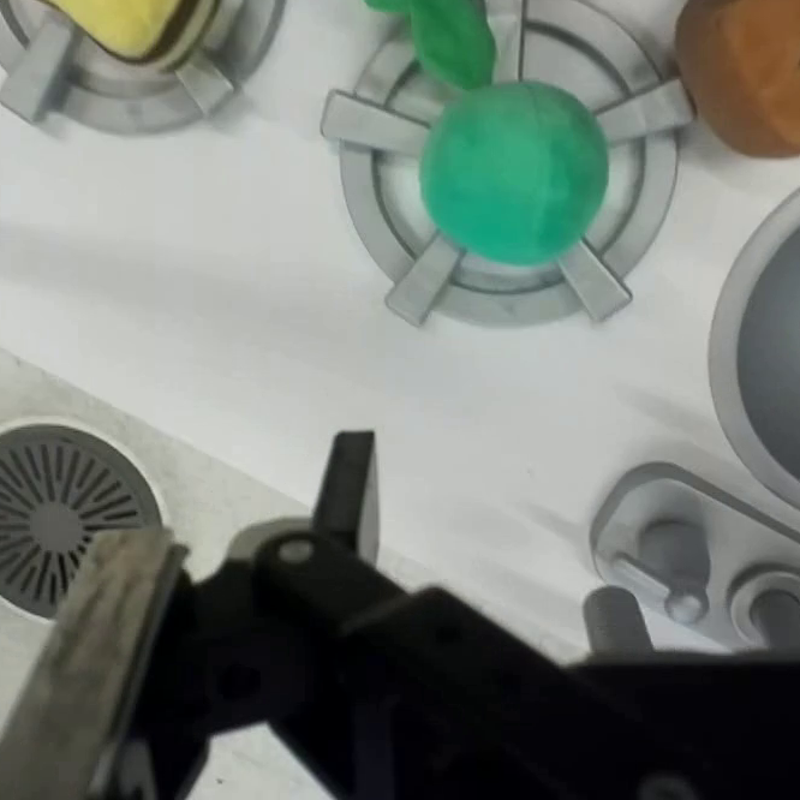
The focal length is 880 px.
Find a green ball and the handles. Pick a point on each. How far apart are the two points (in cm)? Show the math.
Green ball: at (514, 173), depth ≈ 29.8 cm
Handles: at (674, 559), depth ≈ 36.4 cm
Gap across the image ≈ 16.0 cm
Depth gap = 36.4 - 29.8 = 6.6 cm
Straight-line distance = √(gap across the image² + depth gap²) = √(16.0² + 6.6²) = 17.3 cm
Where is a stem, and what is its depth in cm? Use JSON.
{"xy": [781, 622], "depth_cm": 37.1}
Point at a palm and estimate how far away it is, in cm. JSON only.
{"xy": [751, 722], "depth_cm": 8.7}
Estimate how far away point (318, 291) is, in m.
0.39
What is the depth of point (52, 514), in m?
1.00
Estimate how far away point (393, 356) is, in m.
0.39
